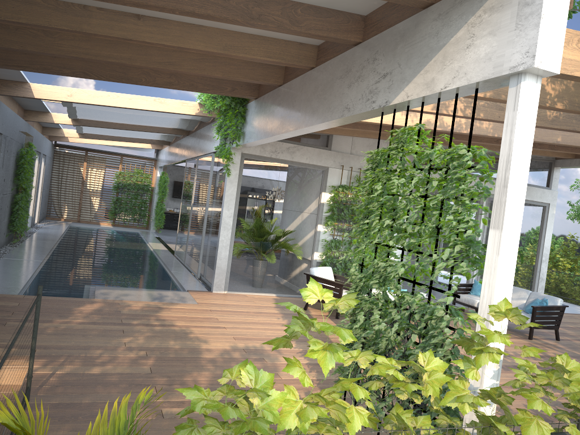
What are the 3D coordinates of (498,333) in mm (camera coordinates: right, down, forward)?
(1026, 571, 2476)

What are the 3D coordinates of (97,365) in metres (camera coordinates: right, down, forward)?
(-1.86, 1.44, 4.87)

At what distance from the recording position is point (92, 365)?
16.0 feet

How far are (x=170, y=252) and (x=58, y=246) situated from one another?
304 cm

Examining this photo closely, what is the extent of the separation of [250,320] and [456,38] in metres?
5.21

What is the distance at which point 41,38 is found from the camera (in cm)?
585

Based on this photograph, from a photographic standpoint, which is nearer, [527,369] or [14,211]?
[527,369]

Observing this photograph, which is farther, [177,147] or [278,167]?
[177,147]

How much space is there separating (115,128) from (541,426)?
43.8ft

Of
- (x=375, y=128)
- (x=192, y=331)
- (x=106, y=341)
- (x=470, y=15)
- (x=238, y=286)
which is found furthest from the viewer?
(x=238, y=286)

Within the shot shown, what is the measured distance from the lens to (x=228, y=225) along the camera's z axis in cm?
936

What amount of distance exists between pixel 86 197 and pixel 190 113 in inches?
498

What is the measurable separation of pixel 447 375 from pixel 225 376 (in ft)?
3.87

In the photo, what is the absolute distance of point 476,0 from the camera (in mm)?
3293

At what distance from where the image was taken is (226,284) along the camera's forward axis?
9.43 meters

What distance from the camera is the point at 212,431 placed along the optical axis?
5.84ft

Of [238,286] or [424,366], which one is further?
[238,286]

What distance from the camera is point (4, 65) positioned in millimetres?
6762

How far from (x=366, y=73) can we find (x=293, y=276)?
233 inches

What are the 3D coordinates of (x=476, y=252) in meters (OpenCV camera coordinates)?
(1.18, 0.22, 3.16)

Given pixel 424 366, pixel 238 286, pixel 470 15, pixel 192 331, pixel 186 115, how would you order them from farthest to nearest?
1. pixel 186 115
2. pixel 238 286
3. pixel 192 331
4. pixel 470 15
5. pixel 424 366

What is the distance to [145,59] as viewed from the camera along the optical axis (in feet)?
20.6

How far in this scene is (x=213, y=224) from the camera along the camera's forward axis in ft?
34.1
